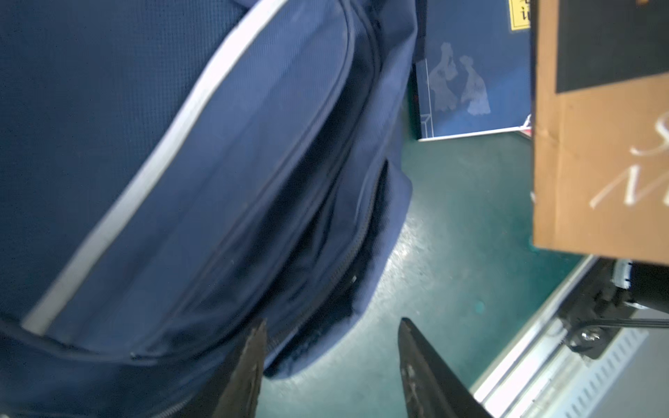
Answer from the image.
what move, relative to the hand itself, reaches the bag seen at (205, 186)
Tell me briefly. Estimate: 0.064 m left, 0.040 m up and 0.052 m forward.
What lateral and vertical jog brings the TCP onto the line toward the blue book seen at (454, 89)? Tell me briefly. Just 0.108 m right and 0.079 m up.
Going 0.3 m along the direction the fingers point: short of the blue book seen at (454, 89) still? True or false? False.
